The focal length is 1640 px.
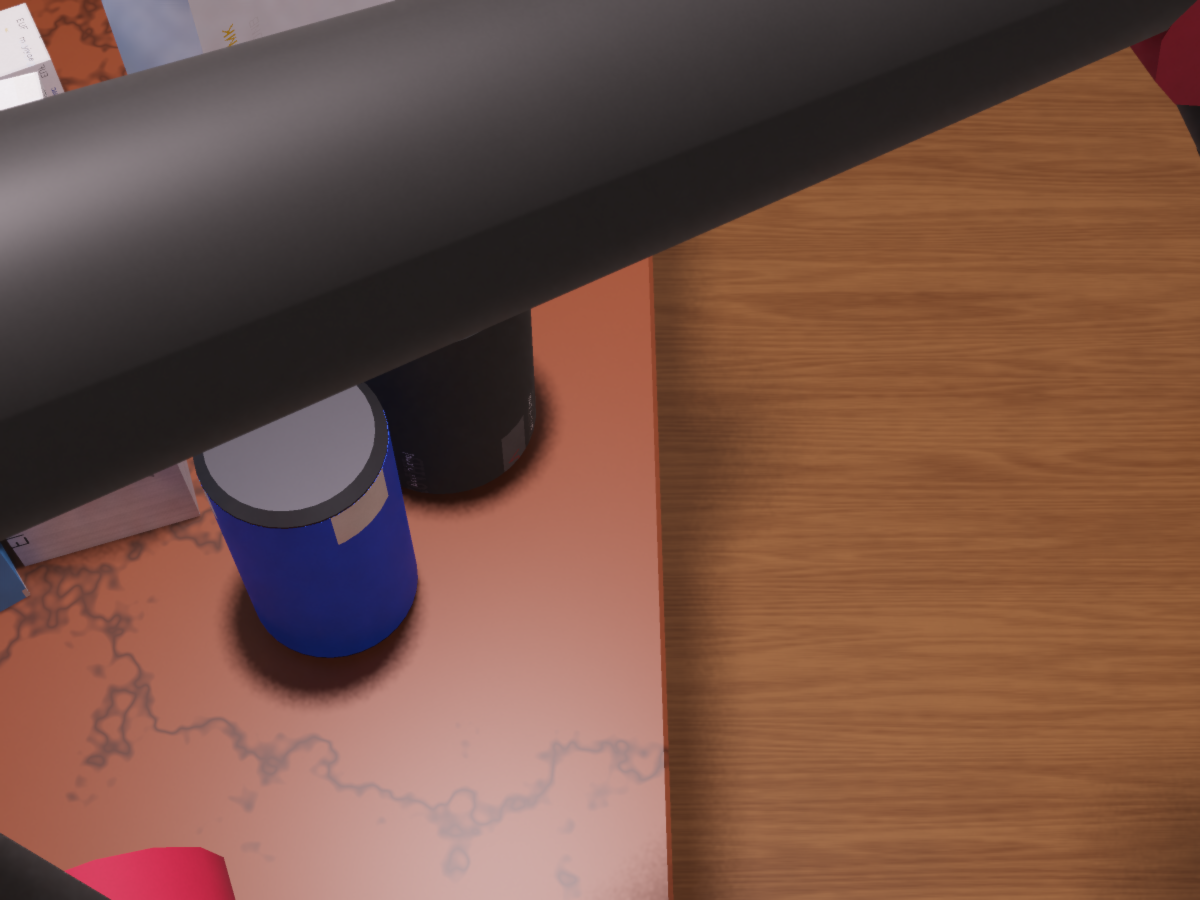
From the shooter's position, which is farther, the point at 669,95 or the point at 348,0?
the point at 348,0

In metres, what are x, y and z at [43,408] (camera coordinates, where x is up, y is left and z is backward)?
(0.005, 0.073, -0.216)

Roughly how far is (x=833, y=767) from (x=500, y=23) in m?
1.175

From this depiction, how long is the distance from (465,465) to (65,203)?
17.30 inches

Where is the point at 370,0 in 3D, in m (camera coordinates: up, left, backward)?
(0.150, 0.077, -0.548)

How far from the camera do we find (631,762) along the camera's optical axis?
2.051ft

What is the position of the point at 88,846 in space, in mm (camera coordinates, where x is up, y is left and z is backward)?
(-147, 189, -608)

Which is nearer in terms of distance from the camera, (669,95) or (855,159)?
(669,95)

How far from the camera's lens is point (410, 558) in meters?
0.631

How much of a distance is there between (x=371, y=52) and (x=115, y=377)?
0.226 ft

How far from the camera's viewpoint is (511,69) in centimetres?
26.3

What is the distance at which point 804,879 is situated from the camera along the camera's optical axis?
1.328 m

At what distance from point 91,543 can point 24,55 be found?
0.750 feet

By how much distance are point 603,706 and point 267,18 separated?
284 mm

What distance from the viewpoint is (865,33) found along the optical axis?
310 mm

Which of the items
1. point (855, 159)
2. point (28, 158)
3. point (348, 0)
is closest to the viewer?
point (28, 158)

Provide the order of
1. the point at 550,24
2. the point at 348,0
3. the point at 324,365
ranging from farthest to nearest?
the point at 348,0, the point at 550,24, the point at 324,365

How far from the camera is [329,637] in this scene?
2.043ft

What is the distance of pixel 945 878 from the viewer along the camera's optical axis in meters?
1.329

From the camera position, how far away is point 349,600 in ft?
1.968

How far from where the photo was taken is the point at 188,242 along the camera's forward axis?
0.226 m

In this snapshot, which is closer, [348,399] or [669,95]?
[669,95]

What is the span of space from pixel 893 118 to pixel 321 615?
34.6cm
